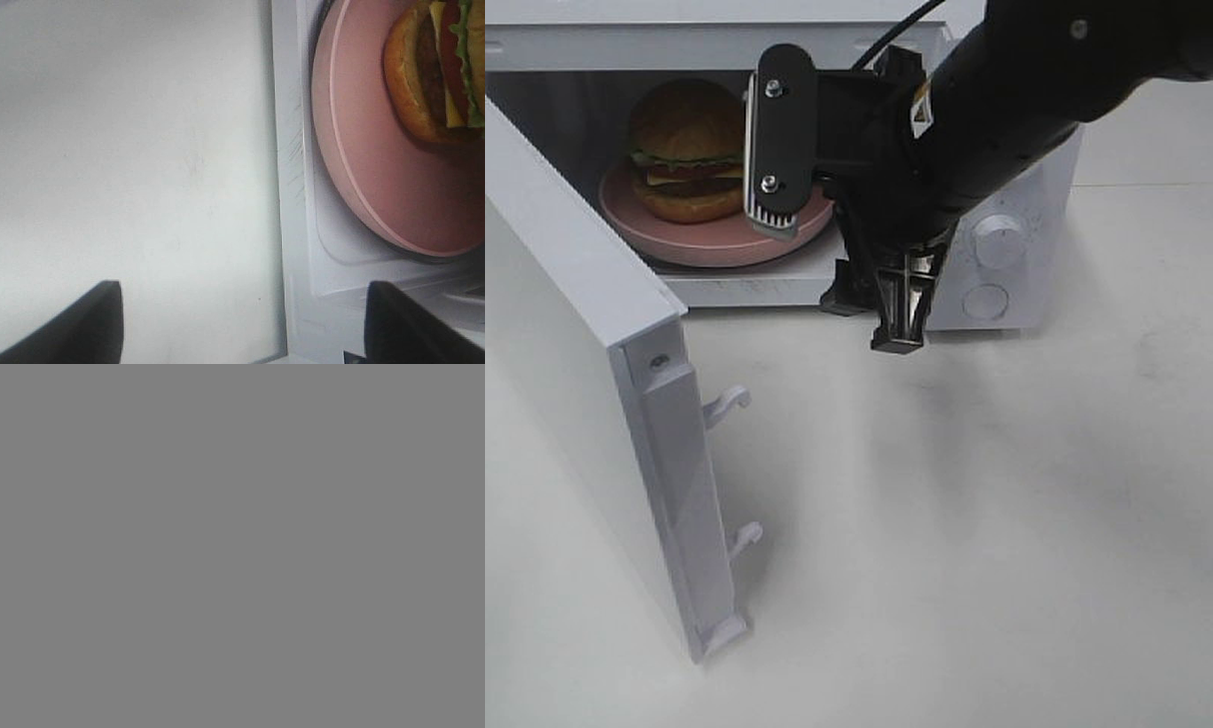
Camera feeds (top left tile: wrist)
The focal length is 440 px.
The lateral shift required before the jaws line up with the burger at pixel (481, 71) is 14 cm right.
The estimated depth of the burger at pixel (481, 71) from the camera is 26 cm.
